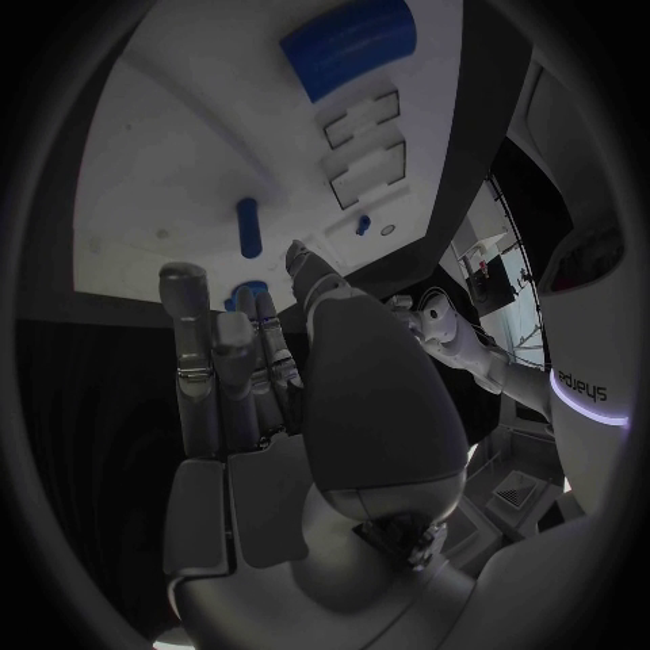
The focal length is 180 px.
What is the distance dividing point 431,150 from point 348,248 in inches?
6.18

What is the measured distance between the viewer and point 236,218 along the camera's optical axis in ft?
0.447

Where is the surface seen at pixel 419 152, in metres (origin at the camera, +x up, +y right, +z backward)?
(0.134, 0.097, -0.130)

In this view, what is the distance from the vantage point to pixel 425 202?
20.7 centimetres

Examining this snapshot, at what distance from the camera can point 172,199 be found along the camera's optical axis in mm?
92

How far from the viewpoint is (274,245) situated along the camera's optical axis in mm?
207

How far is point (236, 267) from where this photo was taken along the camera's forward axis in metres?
0.212

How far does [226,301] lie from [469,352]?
588mm

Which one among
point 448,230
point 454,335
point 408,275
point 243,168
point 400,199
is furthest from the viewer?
point 408,275

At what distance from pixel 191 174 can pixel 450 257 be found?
1760 mm

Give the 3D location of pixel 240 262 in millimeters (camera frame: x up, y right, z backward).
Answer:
(62, -99, -206)

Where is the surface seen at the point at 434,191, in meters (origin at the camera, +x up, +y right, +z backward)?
(0.142, 0.152, -0.188)

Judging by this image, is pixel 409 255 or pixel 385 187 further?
pixel 409 255

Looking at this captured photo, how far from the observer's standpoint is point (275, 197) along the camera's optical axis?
13.7cm

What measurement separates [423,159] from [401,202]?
56 millimetres

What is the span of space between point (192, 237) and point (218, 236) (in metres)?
0.024

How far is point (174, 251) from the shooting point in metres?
0.132

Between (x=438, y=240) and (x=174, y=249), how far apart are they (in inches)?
18.36

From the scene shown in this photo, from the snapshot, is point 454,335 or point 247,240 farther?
point 454,335

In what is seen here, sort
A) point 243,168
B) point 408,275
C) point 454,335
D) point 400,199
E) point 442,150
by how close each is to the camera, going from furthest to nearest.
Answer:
1. point 408,275
2. point 454,335
3. point 400,199
4. point 442,150
5. point 243,168

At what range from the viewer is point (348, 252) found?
275mm

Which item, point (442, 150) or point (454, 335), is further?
point (454, 335)

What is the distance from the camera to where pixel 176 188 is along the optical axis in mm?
87
